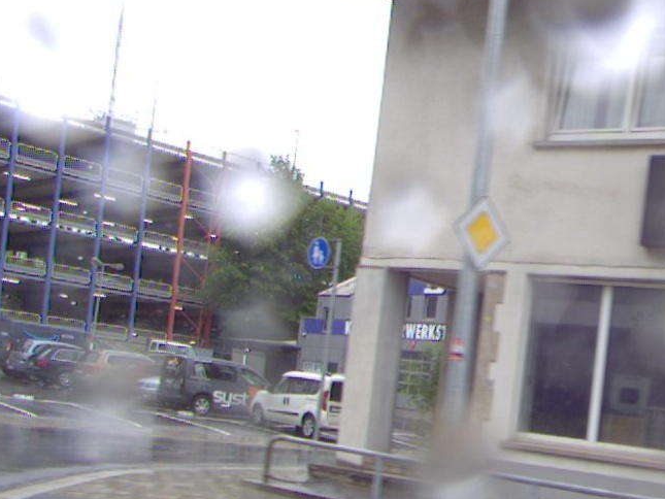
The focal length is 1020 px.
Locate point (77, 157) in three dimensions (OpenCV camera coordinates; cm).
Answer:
(-1612, -549, 7554)

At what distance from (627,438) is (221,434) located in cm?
1716

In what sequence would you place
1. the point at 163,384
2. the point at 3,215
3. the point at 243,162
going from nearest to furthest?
the point at 163,384, the point at 3,215, the point at 243,162

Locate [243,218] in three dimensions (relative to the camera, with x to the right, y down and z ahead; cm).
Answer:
(-534, -179, 7004)

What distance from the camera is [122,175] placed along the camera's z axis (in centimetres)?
6959

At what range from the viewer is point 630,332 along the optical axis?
16.7m

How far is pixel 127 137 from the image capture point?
70.1 m

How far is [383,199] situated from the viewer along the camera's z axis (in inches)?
559

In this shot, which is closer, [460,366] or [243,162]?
[460,366]

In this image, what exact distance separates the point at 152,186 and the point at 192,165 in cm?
300

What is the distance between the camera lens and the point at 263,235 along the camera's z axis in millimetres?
68522

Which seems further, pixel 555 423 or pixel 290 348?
pixel 290 348

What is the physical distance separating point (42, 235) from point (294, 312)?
15.2m

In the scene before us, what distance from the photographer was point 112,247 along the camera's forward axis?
231 feet

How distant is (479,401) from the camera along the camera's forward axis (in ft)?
41.3

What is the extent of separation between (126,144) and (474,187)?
58.6 meters

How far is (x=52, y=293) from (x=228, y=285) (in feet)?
37.9

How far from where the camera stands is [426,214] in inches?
538

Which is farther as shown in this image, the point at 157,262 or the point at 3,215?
the point at 157,262

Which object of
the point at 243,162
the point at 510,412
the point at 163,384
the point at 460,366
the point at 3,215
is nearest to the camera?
the point at 510,412

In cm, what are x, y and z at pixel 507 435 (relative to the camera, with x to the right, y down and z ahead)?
(208, 215, 1228)

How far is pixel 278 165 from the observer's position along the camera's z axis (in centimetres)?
7305

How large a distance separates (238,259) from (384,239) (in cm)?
5578
